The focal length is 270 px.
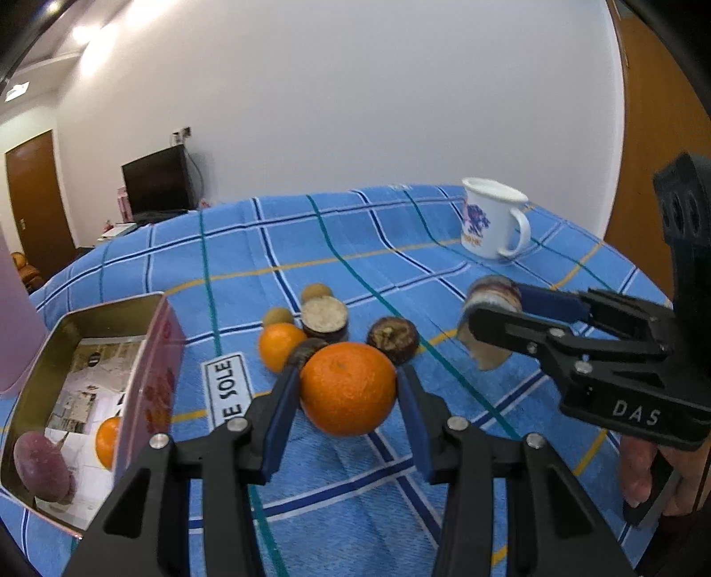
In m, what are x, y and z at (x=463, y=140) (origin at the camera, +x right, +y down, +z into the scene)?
(0.526, -0.743, 0.996)

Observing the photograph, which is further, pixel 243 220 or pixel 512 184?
pixel 512 184

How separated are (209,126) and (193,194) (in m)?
0.449

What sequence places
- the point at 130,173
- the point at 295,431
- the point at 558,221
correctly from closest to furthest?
the point at 295,431
the point at 558,221
the point at 130,173

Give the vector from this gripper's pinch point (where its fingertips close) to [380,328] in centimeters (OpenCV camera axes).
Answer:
(2.4, -1.6, 6.8)

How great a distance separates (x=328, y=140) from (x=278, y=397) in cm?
135.7

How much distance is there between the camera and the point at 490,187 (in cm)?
32.4

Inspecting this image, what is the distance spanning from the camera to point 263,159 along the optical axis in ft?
4.221

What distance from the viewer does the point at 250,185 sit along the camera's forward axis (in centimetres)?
139.4

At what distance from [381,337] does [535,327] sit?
111mm

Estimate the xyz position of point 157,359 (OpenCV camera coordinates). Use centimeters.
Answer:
(-13.2, 3.9, 15.2)

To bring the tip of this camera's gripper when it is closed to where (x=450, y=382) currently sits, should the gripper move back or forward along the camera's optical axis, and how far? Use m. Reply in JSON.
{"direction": "forward", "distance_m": 0.048}

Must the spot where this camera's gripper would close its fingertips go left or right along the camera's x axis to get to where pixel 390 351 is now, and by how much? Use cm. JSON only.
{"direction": "right", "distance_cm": 3.0}

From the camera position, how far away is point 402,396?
0.342 feet

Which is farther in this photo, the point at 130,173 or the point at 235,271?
the point at 130,173

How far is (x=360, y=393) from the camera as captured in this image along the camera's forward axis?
0.350 feet

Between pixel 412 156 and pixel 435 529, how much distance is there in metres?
1.319

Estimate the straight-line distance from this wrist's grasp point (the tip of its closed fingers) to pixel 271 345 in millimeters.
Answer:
68

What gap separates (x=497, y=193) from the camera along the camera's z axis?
29.8 centimetres

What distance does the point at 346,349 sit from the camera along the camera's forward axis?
4.91 inches

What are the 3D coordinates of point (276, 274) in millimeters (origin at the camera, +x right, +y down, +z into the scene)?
(-78, -32, 288)

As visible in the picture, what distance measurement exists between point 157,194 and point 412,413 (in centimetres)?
203.6

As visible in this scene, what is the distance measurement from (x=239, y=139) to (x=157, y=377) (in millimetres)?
1539

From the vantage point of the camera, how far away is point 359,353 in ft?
0.402

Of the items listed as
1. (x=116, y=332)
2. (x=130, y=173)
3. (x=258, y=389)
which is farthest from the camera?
(x=130, y=173)

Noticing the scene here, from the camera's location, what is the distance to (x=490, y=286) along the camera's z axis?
0.461 feet

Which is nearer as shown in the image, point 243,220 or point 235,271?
point 235,271
